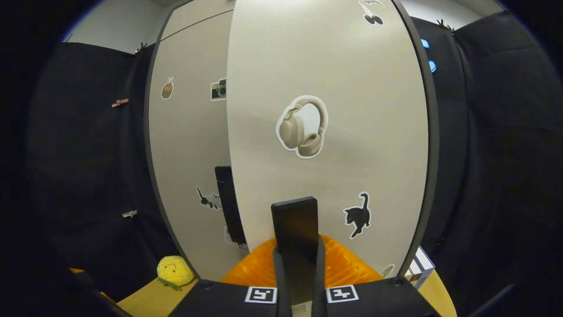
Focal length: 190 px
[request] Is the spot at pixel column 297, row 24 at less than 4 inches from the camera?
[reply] No
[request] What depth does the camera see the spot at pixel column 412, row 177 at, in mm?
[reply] Approx. 196 millimeters
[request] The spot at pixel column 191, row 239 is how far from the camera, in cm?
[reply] Approx. 35.8 centimeters
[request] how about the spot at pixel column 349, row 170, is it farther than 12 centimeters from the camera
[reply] Yes
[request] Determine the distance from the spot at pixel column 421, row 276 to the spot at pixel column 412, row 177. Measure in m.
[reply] Approx. 0.392 meters
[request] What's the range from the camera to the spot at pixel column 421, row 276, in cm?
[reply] Approx. 28.8 centimeters
